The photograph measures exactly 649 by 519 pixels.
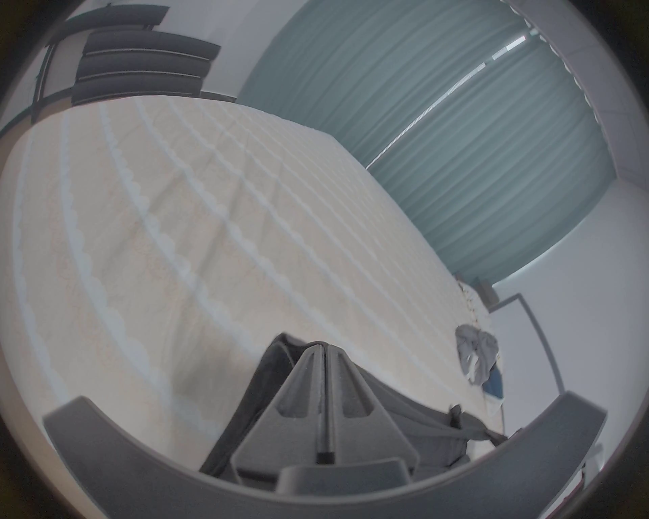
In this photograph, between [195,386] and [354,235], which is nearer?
[195,386]

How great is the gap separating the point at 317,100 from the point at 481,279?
2.308 meters

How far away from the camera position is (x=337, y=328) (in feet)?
0.703

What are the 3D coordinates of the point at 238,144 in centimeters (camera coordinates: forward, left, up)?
(29.1, 17.1, 23.2)

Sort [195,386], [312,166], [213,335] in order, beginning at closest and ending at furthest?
[195,386]
[213,335]
[312,166]

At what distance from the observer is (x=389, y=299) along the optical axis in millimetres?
335

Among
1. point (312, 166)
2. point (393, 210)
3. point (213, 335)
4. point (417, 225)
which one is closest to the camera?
point (213, 335)

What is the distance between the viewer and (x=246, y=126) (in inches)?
14.11

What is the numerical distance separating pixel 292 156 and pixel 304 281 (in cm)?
35.7

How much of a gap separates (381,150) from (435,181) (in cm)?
50.6

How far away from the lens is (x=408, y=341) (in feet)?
0.983

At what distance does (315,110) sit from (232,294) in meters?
1.739

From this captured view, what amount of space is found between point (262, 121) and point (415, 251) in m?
0.756

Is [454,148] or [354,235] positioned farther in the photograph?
[454,148]

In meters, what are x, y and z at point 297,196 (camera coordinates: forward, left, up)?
(0.320, 0.048, 0.120)

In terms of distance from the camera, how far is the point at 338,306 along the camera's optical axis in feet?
0.775

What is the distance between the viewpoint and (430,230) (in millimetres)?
1402

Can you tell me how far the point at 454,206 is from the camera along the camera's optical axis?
1220 mm

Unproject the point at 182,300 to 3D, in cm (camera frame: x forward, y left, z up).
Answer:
(12.1, 11.8, -3.4)

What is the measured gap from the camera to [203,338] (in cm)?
11.7

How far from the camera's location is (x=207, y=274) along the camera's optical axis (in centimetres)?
14.7

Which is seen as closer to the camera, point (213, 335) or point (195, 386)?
point (195, 386)

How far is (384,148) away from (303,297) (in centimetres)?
148.6
